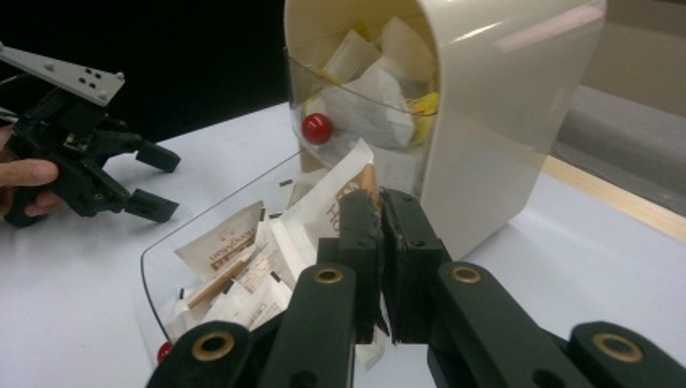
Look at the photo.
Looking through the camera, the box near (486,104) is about 169 mm away.
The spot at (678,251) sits 300 mm from the camera.
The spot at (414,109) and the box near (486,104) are 36 mm apart.
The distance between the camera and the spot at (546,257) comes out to 295 mm.
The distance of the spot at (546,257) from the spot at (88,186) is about 375 mm.
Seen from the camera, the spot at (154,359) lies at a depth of 231 mm.
